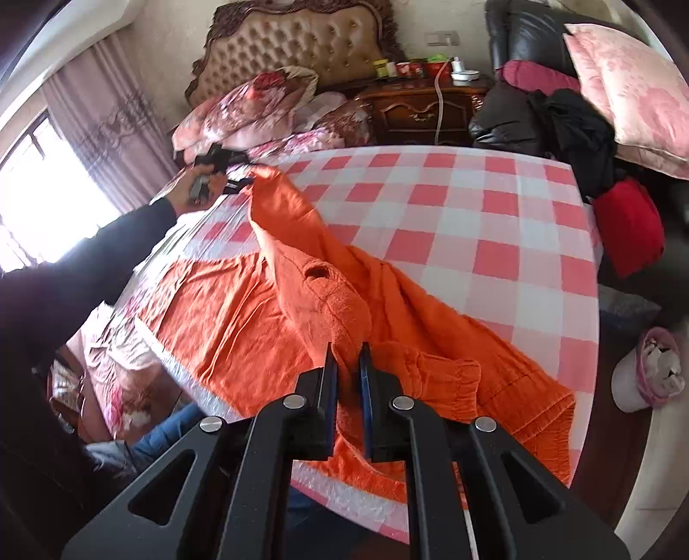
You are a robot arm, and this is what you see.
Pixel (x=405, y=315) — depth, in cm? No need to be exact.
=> 25
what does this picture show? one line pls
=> A black gripper and a person's hand with a dark device at an orange garment on a checkered surface in a bedroom.
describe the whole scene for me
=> A bedroom seen through a wide-angle lens, with a black two-jaw gripper reaching in from the bottom over an orange garment on a red and white checkered surface. A person's dark-sleeved arm comes in from the left, with the hand at a dark device near the raised end of the garment. Behind are a tufted headboard, floral bedding, a wooden nightstand with small items on it, and a black leather seat with pink cushions.
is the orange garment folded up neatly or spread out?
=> It's loosely spread out and bunched, with part of it lifted up.
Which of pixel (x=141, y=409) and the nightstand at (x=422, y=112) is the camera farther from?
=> nightstand at (x=422, y=112)
